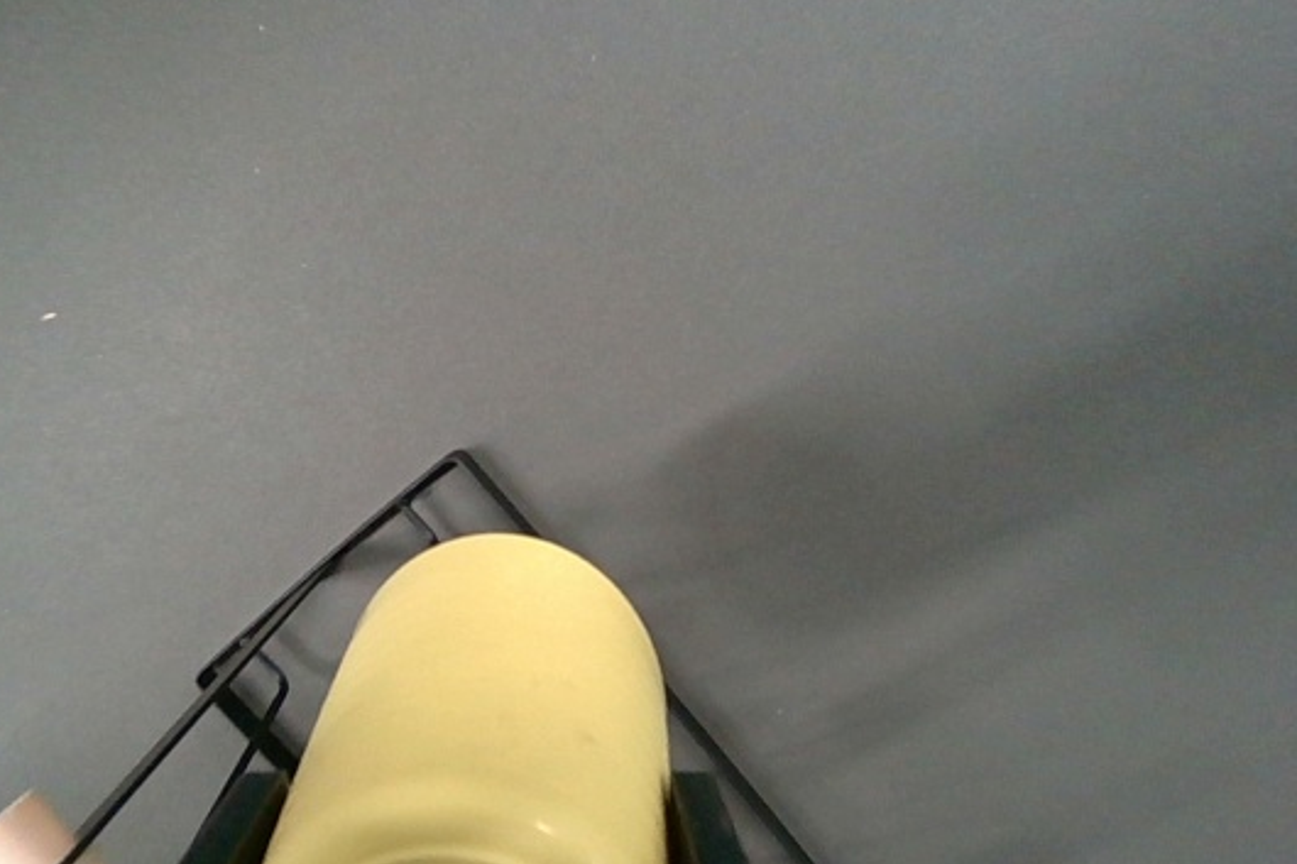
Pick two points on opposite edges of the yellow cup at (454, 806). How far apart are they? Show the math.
True span: about 5.5 cm
Edge pixels: (285, 806), (664, 806)
Span in the image = 664 - 285 = 379 px
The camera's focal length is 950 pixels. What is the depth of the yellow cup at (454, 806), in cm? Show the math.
Depth = focal length * true span / span in the image = 950 * 5.5 / 379 = 13.8 cm
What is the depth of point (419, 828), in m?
0.121
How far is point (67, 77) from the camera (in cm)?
30.3
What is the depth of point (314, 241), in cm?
30.9
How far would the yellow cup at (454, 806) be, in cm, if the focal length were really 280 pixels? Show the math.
Depth = focal length * true span / span in the image = 280 * 5.5 / 379 = 4.1 cm
